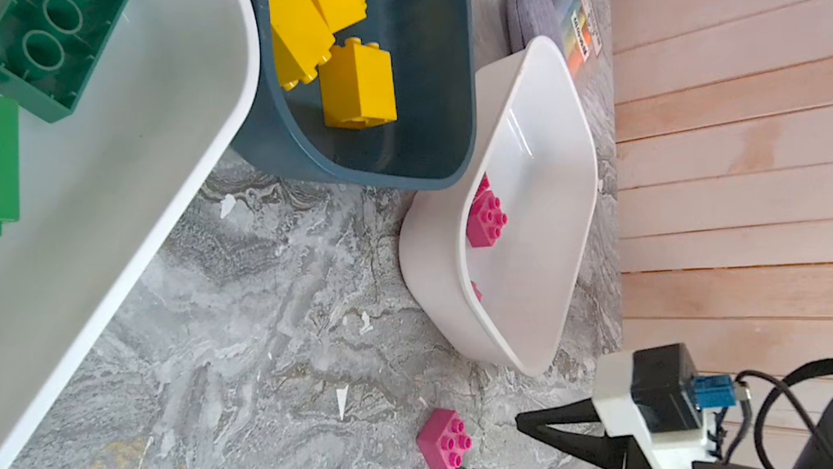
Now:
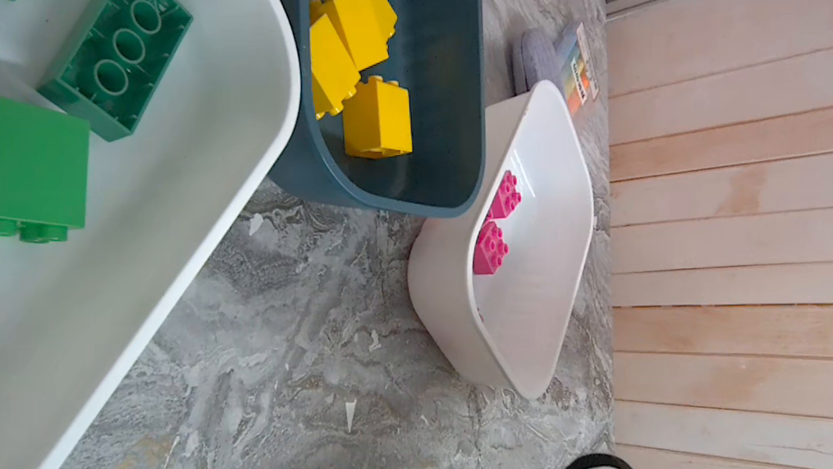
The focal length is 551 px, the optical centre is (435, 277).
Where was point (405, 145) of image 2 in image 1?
[388, 113]
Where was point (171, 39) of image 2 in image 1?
[113, 5]
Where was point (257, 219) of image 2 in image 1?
[228, 201]
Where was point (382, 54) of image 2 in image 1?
[360, 14]
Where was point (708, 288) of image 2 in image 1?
[721, 250]
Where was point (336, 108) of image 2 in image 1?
[309, 76]
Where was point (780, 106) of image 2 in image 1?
[796, 54]
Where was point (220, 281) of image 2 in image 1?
[190, 269]
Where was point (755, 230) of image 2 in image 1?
[769, 187]
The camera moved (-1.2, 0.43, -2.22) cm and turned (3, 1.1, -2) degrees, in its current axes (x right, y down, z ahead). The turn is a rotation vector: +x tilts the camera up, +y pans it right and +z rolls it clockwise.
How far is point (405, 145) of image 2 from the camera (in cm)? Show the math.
Same point in image 1: (388, 113)
Lens distortion: small, but non-square pixels can throw off triangulation
Estimated depth: about 36.1 cm
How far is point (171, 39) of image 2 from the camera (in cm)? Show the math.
Same point in image 1: (113, 5)
Lens distortion: small, but non-square pixels can throw off triangulation
Estimated depth: about 24.4 cm
